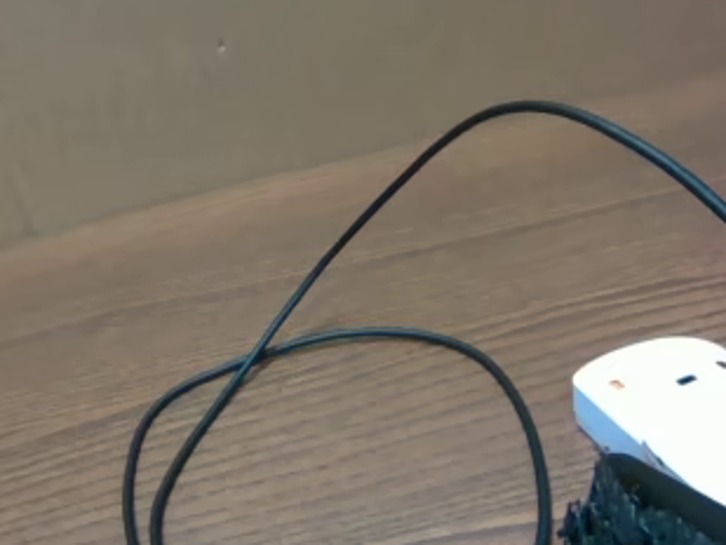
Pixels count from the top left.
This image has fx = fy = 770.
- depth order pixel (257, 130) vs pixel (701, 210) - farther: pixel (257, 130)
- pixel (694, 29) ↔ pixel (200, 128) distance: 15.8 inches
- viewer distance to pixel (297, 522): 13.0 inches
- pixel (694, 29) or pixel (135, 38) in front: pixel (135, 38)
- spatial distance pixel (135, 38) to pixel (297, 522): 15.6 inches
